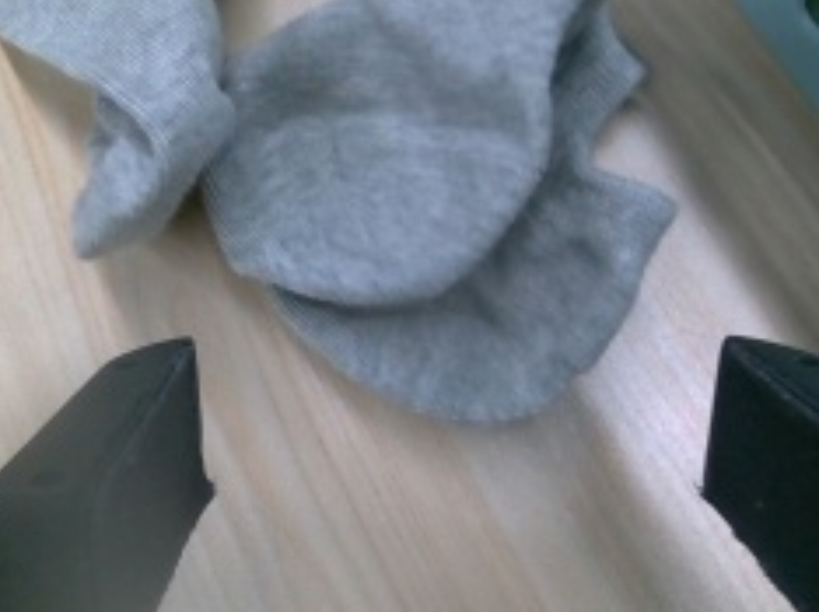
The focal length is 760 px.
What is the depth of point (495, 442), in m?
0.149
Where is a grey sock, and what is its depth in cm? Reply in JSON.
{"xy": [376, 173], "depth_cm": 14.4}
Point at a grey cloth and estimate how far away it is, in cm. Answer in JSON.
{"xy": [474, 351], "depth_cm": 13.9}
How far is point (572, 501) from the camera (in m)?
0.145
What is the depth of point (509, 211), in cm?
11.7
